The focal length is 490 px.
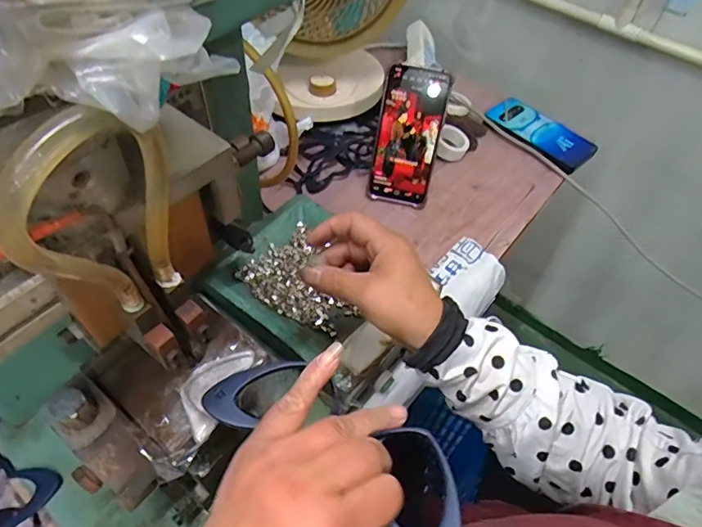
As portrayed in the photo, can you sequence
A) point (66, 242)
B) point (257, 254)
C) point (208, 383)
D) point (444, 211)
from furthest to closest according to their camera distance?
point (444, 211), point (257, 254), point (208, 383), point (66, 242)

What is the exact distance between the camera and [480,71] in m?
1.04

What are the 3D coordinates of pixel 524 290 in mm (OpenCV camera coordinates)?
(467, 72, 1328)

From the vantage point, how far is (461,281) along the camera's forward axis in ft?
1.91

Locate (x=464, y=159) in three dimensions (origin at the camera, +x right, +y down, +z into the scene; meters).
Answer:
(0.165, -0.150, 0.715)

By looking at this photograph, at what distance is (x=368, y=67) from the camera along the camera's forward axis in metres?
0.77

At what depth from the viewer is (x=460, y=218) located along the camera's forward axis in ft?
2.13

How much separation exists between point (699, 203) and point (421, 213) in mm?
599

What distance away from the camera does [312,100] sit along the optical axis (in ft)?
2.26

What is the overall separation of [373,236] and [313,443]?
0.523ft

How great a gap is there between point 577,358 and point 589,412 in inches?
44.61

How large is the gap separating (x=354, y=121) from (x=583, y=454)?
53.3 centimetres

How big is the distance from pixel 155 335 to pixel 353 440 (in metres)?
0.11

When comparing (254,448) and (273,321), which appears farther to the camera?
(273,321)

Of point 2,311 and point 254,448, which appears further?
point 254,448

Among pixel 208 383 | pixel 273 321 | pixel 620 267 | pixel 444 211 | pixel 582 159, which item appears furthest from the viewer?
pixel 620 267

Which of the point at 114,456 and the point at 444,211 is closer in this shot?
the point at 114,456

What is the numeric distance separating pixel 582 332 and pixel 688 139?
0.59 meters

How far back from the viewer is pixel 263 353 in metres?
0.30

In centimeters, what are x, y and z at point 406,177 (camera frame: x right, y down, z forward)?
(7.1, -11.1, 63.4)

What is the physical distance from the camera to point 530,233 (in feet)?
3.72

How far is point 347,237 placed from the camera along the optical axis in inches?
14.56

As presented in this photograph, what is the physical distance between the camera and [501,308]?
1471 mm
